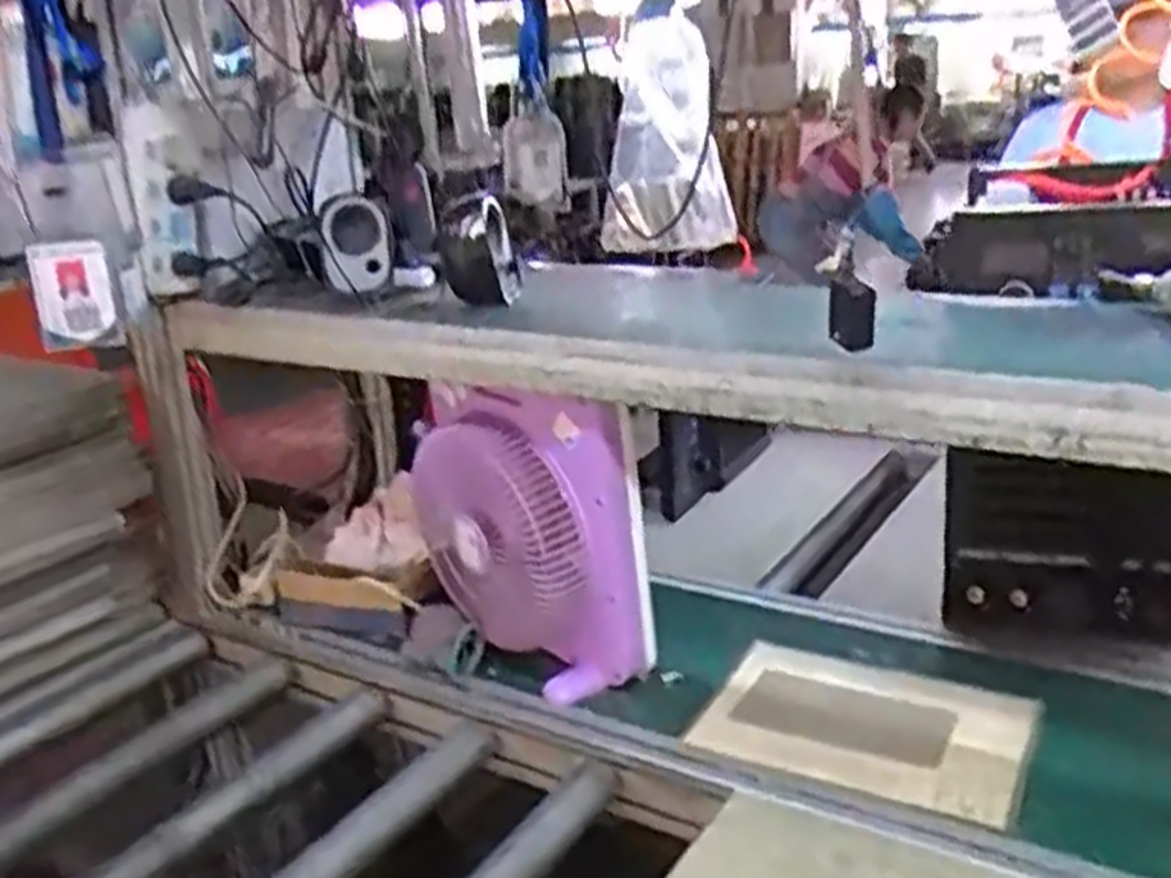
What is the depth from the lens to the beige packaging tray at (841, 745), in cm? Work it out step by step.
Edge pixels: (719, 690), (1026, 772)
Real span across the line of sight ≈ 31.8 cm
Apparent span = √((1026 - 719)² + (772 - 690)²) = 318 px
Focal length ≈ 1070 px
Depth = focal length · real span / apparent span = 1070 · 31.8 / 318 = 107.0 cm
